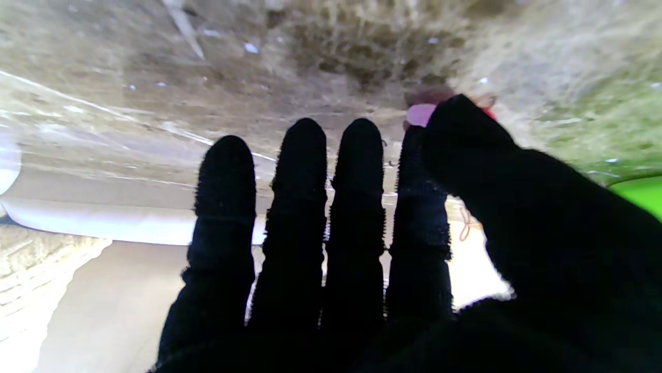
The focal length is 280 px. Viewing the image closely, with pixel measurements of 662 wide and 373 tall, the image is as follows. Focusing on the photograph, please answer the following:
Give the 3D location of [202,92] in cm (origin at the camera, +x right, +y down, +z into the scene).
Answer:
(-5.2, -3.7, 11.4)

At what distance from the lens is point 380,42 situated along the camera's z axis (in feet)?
0.248

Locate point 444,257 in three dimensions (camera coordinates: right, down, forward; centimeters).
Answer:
(4.1, 2.7, 10.2)

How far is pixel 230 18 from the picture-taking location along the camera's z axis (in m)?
0.073

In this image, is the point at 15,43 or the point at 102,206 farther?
the point at 102,206

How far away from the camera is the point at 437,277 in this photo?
0.098 metres

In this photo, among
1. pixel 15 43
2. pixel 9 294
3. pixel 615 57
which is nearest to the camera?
pixel 615 57

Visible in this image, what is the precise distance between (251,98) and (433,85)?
0.229 feet

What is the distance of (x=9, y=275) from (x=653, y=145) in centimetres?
63.2

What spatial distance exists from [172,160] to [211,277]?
18.6 cm

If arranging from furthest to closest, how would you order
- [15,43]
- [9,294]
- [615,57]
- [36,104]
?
[9,294]
[36,104]
[15,43]
[615,57]

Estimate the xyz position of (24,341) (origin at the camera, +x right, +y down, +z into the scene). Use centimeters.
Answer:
(-36.8, 18.9, 32.9)

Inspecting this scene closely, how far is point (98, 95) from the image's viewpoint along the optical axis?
4.98 inches

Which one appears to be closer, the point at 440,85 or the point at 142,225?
the point at 440,85

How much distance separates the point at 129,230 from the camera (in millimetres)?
414

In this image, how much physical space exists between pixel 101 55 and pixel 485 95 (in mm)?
131

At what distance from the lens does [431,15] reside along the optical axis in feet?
0.212

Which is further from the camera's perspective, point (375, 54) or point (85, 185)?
point (85, 185)

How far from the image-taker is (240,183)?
0.310 feet

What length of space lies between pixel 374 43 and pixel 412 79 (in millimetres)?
20

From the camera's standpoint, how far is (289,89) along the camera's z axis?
105 millimetres

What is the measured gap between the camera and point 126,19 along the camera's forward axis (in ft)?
0.254

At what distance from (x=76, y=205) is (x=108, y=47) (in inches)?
17.06
